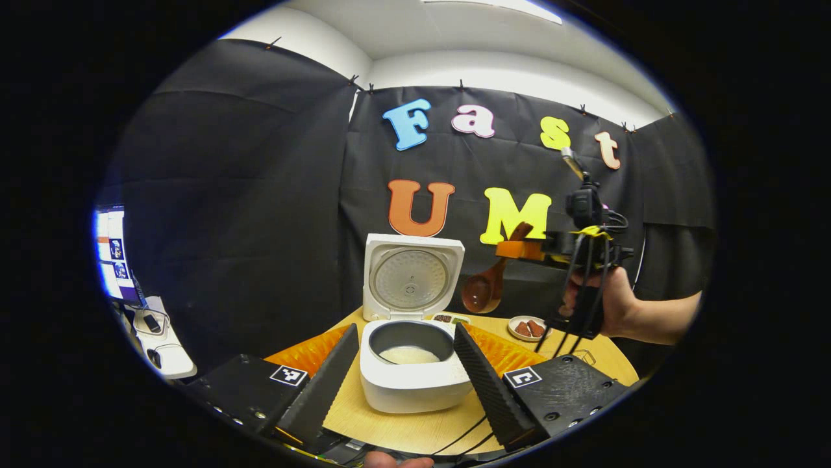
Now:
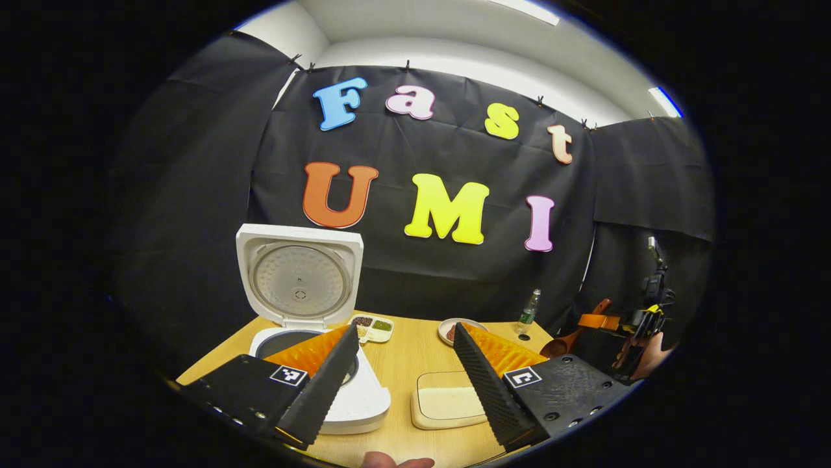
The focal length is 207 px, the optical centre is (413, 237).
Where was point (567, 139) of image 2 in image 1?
[613, 145]
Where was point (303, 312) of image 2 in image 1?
[408, 305]
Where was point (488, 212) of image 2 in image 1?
[551, 219]
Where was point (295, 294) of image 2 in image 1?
[405, 289]
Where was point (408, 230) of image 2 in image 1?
[483, 238]
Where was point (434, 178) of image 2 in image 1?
[503, 191]
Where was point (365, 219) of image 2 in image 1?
[445, 229]
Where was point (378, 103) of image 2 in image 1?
[444, 123]
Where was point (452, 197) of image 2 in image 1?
[519, 208]
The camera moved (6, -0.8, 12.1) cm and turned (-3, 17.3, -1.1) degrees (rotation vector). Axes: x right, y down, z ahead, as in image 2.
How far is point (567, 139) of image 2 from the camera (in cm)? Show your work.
Match in image 1: (613, 145)
Lens distortion: too large to triangulate
Estimated depth ≈ 76.1 cm
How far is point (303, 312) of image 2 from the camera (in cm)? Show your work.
Match in image 1: (408, 305)
Lens distortion: too large to triangulate
Estimated depth ≈ 35.2 cm
